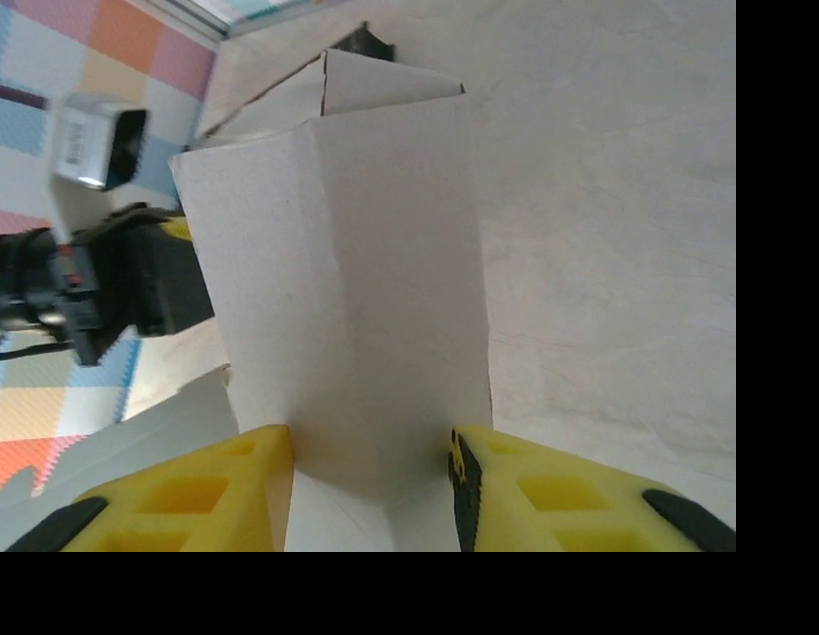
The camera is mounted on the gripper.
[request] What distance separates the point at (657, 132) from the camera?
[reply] 27.7 centimeters
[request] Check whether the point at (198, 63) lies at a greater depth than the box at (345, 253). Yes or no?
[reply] Yes
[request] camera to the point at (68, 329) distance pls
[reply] 22.2 centimeters
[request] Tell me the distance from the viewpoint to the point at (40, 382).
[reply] 71.0 centimeters
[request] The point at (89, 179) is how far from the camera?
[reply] 21.6 centimeters
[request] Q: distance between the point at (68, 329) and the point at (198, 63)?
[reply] 68.5 centimeters
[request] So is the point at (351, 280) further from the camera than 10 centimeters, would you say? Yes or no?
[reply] No
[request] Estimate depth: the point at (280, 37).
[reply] 60.6 centimeters
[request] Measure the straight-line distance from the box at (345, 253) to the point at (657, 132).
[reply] 28.6 centimeters
